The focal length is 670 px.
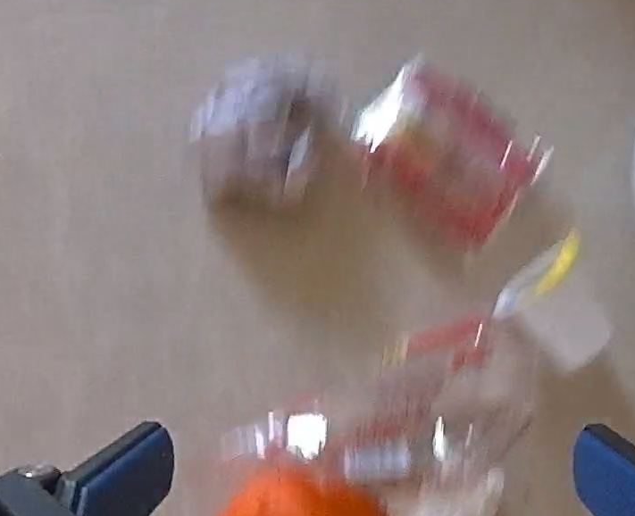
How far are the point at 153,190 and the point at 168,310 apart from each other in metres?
0.064

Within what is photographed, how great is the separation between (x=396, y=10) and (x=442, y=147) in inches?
4.09

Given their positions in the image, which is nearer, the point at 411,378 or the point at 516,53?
the point at 411,378

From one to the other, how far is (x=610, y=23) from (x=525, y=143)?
4.59 inches

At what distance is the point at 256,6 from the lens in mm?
368

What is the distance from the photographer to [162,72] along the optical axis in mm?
355

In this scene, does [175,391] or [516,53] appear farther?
[516,53]

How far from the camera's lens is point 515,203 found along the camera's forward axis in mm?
331

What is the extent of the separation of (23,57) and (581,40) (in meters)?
0.339

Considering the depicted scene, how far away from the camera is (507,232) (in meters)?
0.333

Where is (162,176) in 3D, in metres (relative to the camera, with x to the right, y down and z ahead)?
(-0.081, -0.043, 0.338)

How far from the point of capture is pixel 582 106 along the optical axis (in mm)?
358

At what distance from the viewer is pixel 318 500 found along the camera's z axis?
268mm

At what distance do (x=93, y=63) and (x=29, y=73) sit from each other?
40 millimetres

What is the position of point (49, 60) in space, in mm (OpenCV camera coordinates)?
(-159, -116, 355)

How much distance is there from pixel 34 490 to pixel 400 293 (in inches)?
9.75

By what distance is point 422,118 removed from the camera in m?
0.323

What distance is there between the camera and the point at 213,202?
13.16 inches

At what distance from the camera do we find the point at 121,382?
1.011 feet

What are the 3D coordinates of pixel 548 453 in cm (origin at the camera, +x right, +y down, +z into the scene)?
(11.4, 9.7, 30.4)
